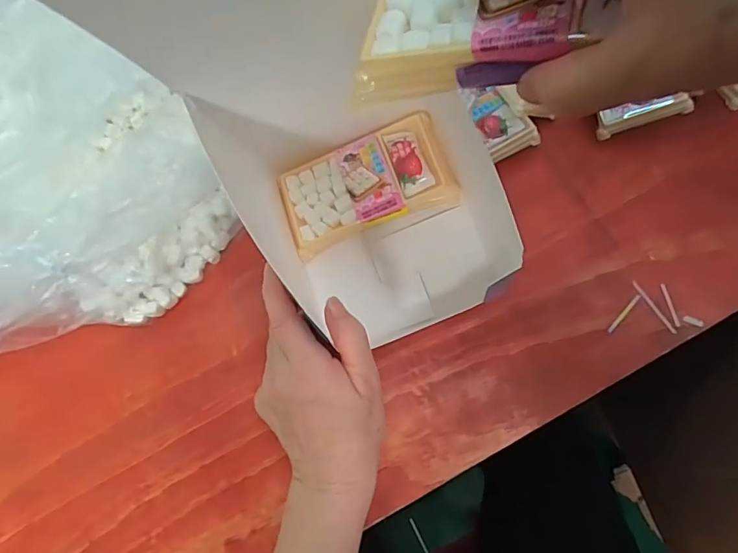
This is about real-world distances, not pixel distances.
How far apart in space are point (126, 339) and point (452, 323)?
0.269 meters

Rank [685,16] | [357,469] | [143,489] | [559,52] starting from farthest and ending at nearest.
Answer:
1. [143,489]
2. [357,469]
3. [559,52]
4. [685,16]

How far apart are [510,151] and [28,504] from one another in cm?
47.8

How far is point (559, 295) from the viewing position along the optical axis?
0.400 metres

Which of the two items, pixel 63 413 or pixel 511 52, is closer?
pixel 511 52

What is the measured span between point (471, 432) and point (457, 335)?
0.076m

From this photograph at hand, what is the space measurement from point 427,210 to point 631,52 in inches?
9.34

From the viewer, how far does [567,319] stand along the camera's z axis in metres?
0.397

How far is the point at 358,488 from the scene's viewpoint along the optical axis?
0.303 meters

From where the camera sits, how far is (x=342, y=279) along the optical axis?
1.312ft

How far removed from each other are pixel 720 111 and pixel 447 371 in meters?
0.379

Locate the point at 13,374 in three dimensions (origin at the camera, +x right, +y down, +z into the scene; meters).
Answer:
(-0.292, 0.081, 0.394)

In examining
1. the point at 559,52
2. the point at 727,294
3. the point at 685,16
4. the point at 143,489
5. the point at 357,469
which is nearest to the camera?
the point at 685,16

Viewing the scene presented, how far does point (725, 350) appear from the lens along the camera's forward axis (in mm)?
478

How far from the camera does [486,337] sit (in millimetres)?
393

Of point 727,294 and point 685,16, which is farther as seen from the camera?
point 727,294

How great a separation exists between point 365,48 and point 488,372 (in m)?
0.265

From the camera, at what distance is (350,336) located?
31.0 centimetres

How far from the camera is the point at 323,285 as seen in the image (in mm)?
400

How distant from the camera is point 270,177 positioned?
39.9 centimetres

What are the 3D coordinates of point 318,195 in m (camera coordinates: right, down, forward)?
(-0.042, -0.068, 0.398)

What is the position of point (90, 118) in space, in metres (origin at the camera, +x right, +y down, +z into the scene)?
(-0.227, -0.129, 0.391)

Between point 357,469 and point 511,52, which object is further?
point 357,469
